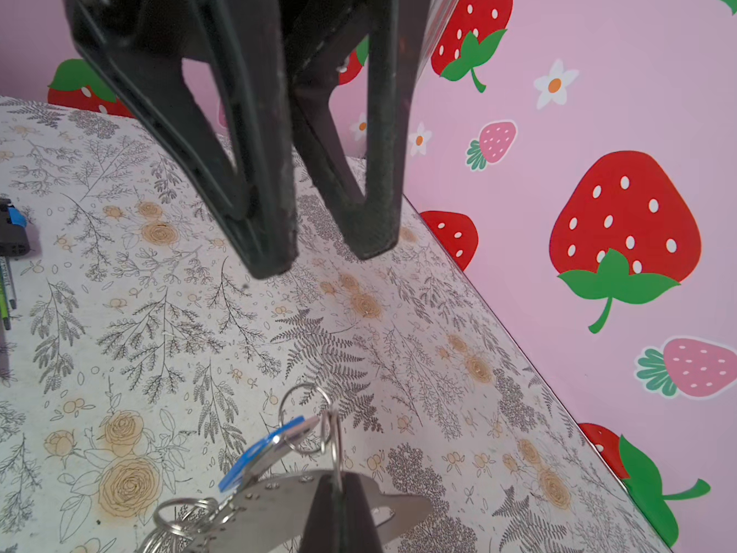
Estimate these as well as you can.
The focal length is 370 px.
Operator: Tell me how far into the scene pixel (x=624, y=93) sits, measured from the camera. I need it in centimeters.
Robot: About 51.5 cm from the camera.
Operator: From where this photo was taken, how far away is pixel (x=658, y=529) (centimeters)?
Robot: 48.6 cm or so.
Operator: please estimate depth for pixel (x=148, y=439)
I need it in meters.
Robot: I'd say 0.273 m.
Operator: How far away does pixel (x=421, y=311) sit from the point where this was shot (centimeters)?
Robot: 54.1 cm, roughly.
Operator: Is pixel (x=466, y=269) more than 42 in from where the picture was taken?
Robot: No.
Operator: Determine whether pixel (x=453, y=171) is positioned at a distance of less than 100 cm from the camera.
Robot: Yes.
